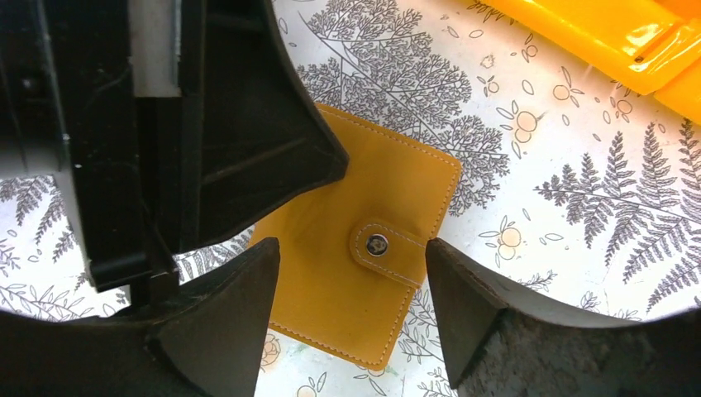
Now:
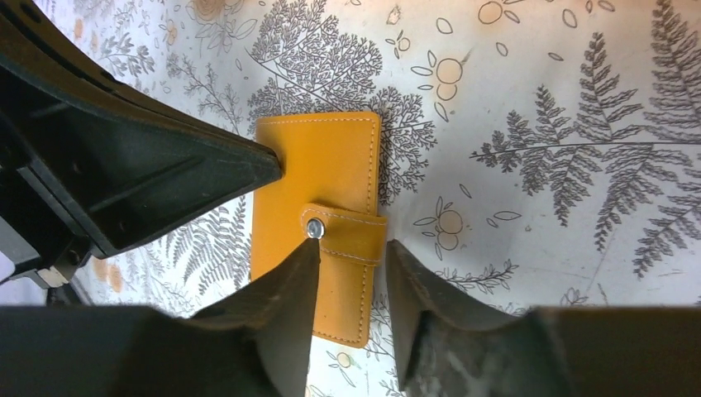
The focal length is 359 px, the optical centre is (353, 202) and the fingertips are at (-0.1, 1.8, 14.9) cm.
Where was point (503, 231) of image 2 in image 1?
[550, 248]
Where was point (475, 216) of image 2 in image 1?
[531, 234]
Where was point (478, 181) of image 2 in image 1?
[536, 209]
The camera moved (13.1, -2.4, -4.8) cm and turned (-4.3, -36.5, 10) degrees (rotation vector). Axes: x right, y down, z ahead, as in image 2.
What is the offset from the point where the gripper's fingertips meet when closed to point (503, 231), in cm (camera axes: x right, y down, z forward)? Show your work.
Same point in image 1: (550, 248)
Lens distortion: small
Without the rotation = (550, 248) rotated by (4.3, 36.5, -10) degrees = (1139, 147)
Shift in x = 1139 - 503 = 636 px
Pixels from centre = 1139 - 353 = 786 px
Depth = (focal length * move right - pixels from centre * move ahead) / shift = (359 * 13.1 - 786 * (-4.8)) / 636 = (4702.9 - (-3772.8)) / 636 = 8475.7 / 636 = 13.3 cm
Right of the camera = (x - centre x) * depth / focal length = (503 - 353) * 13.3 / 359 = 5.6 cm
Down from the camera = (y - centre y) * depth / focal length = (231 - 202) * 13.3 / 359 = 1.1 cm
Offset = (right, down, depth) - fingertips = (5.6, 1.1, 13.3) - (-0.1, 1.8, 14.9) = (5.7, -0.7, -1.6) cm
If I closed now, would that point be between the fingertips? no
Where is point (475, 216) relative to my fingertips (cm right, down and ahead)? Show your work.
Same point in image 1: (531, 234)
Lens distortion: small
Without the rotation = (531, 234) rotated by (4.3, 36.5, -10) degrees = (1056, 128)
Shift in x = 1056 - 475 = 581 px
Pixels from centre = 1056 - 353 = 703 px
Depth = (focal length * move right - pixels from centre * move ahead) / shift = (359 * 13.1 - 703 * (-4.8)) / 581 = (4702.9 - (-3374.4)) / 581 = 8077.3 / 581 = 13.9 cm
Right of the camera = (x - centre x) * depth / focal length = (475 - 353) * 13.9 / 359 = 4.7 cm
Down from the camera = (y - centre y) * depth / focal length = (216 - 202) * 13.9 / 359 = 0.5 cm
Offset = (right, down, depth) - fingertips = (4.7, 0.5, 13.9) - (-0.1, 1.8, 14.9) = (4.8, -1.3, -1.0) cm
If I closed now, would that point be between the fingertips? maybe
